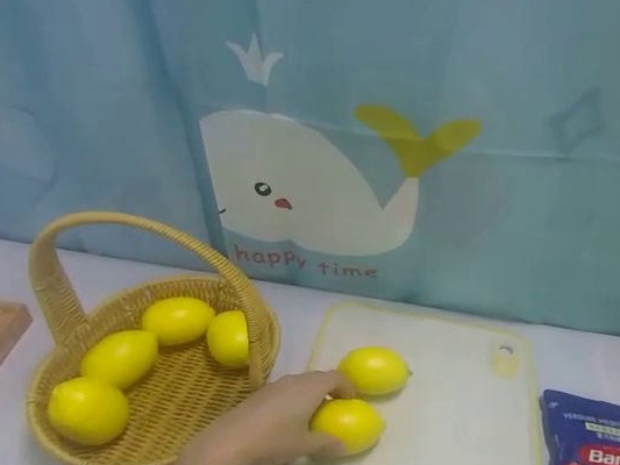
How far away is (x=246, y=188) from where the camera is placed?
0.63m

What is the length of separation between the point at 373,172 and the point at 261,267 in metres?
0.25

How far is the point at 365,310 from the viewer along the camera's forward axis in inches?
28.31

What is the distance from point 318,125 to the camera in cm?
52.6

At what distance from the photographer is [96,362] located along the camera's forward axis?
1.927 feet

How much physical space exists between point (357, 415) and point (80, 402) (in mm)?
246

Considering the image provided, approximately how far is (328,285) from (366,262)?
0.08 metres

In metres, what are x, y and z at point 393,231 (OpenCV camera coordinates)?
(0.095, -0.001, 0.620)

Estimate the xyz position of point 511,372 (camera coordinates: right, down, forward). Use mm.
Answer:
(238, 184, 627)

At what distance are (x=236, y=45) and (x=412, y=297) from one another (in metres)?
0.41

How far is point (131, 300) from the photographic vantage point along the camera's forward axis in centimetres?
64.3

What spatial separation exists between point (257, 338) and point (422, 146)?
24.5cm

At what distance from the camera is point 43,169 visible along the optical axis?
2.387 feet

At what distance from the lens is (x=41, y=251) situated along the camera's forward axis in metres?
0.50

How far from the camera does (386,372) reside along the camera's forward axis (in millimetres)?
589

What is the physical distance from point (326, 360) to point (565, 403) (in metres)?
0.27

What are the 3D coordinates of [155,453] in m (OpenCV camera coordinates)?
(-0.140, 0.228, 0.553)

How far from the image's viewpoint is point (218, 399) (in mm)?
599
